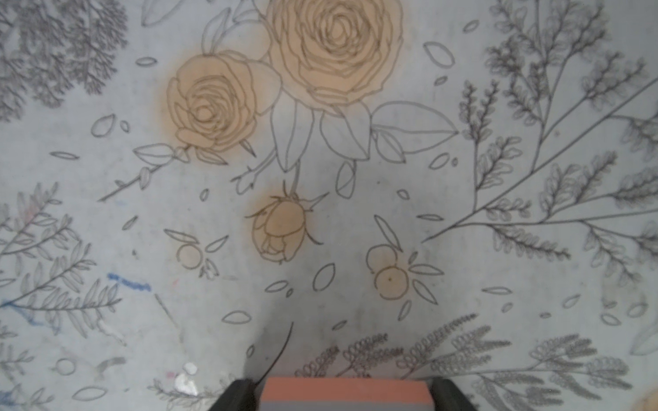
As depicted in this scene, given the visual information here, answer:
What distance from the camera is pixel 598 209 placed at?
3.49 inches

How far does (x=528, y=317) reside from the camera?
0.09 m

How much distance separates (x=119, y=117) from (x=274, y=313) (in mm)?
74

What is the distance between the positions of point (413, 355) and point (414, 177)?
0.05m

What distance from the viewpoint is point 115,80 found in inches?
3.70

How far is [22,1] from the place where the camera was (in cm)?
9.4

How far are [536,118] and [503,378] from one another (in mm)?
78

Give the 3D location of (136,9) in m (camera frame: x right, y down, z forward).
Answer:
(-0.056, -0.053, 0.093)

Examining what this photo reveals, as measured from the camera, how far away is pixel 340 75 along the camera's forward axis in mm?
91

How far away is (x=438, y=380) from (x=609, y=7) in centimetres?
11.6

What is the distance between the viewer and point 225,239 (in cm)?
9.4

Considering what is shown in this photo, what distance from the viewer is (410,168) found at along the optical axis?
0.298 feet

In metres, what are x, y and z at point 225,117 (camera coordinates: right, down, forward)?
(-0.031, -0.024, 0.093)

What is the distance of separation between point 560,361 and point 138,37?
162mm

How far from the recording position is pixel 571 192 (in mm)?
89

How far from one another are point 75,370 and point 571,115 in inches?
6.94

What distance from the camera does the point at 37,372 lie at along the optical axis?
9.9 cm

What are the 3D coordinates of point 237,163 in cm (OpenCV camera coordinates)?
(-2.8, -1.2, 9.3)
